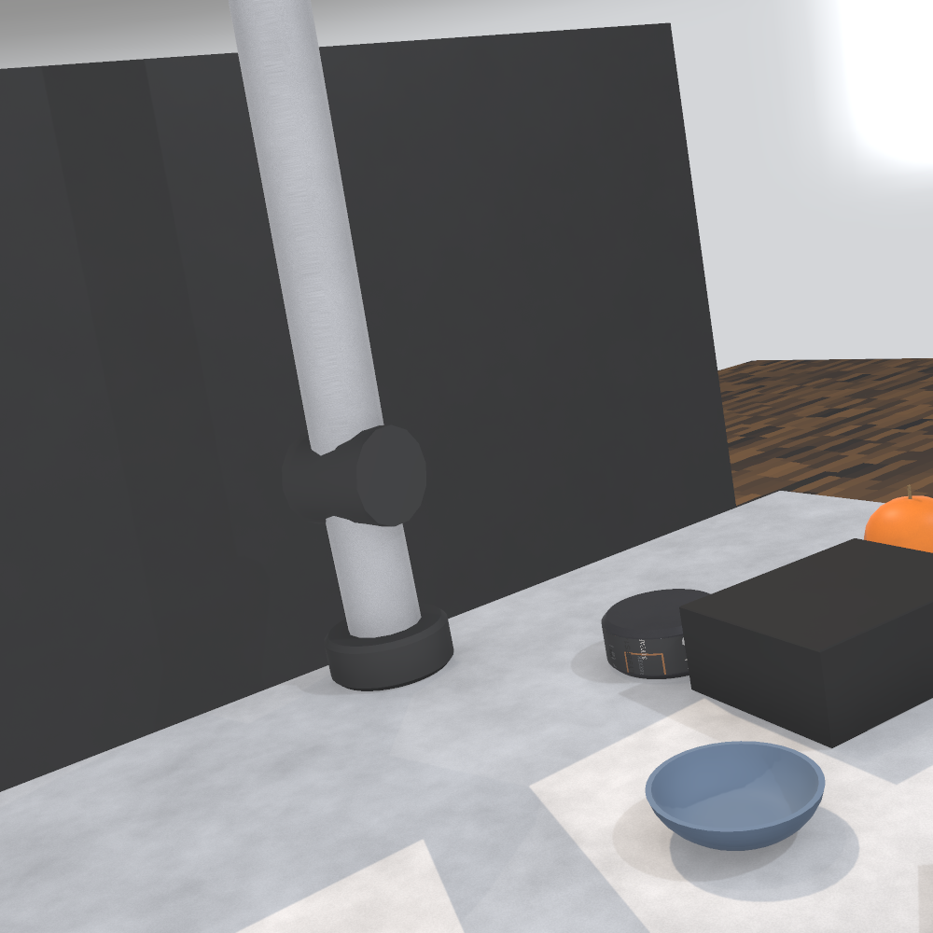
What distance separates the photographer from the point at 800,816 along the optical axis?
49.1cm

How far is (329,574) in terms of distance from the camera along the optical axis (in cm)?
93.5

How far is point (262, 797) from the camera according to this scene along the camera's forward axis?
0.654 metres

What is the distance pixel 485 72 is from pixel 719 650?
587 mm

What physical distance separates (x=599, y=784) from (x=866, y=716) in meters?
0.152

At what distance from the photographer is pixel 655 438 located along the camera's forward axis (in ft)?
3.674

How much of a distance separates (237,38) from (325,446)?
28.3cm

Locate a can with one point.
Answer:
(648, 633)

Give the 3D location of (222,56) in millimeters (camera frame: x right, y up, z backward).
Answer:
(-192, 323, -852)

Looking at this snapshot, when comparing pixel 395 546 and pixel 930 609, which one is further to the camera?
pixel 395 546

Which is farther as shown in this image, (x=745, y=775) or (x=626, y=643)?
(x=626, y=643)

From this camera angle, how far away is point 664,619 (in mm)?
724

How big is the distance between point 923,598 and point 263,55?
1.767ft

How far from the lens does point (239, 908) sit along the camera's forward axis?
1.775 ft

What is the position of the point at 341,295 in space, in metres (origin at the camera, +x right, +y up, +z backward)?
(-0.087, 0.119, -0.752)

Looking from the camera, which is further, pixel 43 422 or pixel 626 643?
pixel 43 422

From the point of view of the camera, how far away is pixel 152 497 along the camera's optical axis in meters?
0.849

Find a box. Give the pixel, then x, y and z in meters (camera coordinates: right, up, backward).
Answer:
(819, 640), at (0.193, -0.095, -0.590)

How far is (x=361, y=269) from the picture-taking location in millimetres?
929
